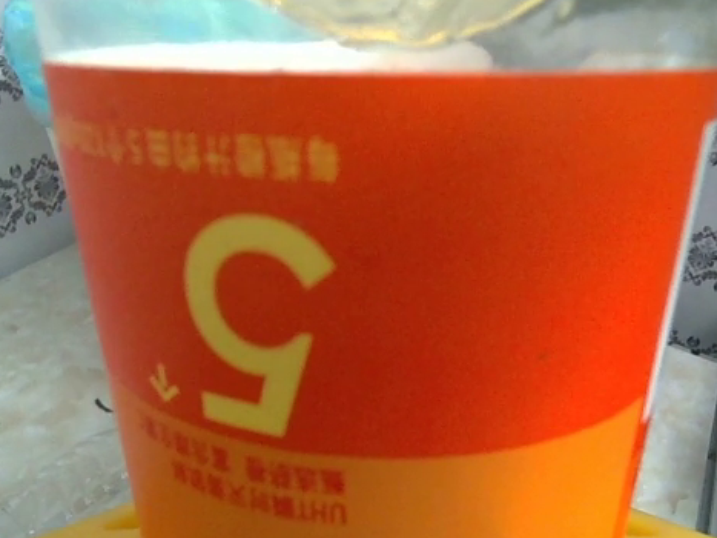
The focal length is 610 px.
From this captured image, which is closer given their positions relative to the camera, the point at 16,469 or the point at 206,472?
the point at 206,472

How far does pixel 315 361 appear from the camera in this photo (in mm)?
42

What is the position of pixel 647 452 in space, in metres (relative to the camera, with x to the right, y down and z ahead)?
(0.249, 0.158, 0.502)

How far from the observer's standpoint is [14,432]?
0.487 meters

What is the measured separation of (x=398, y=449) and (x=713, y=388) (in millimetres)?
645

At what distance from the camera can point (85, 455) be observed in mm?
468

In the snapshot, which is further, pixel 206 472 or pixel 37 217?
pixel 37 217

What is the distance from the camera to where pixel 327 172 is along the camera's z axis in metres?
0.039

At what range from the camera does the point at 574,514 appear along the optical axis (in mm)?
49

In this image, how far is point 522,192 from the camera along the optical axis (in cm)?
3.9

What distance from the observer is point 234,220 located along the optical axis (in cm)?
4.1

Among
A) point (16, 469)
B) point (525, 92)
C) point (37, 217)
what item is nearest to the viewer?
point (525, 92)

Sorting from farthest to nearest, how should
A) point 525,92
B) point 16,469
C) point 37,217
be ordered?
point 37,217 → point 16,469 → point 525,92

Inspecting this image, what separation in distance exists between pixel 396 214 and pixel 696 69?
0.024 metres

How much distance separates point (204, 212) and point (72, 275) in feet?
2.299

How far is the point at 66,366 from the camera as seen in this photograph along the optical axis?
554 mm

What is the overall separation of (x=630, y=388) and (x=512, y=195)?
21 millimetres

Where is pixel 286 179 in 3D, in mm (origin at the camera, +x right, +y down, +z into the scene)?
(-5, -6, 39)

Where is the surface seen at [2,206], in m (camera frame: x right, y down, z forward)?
(-0.381, -0.066, 0.659)

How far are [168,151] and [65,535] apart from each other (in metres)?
0.059

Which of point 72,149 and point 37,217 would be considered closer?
point 72,149

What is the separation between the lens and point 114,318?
4.9 cm
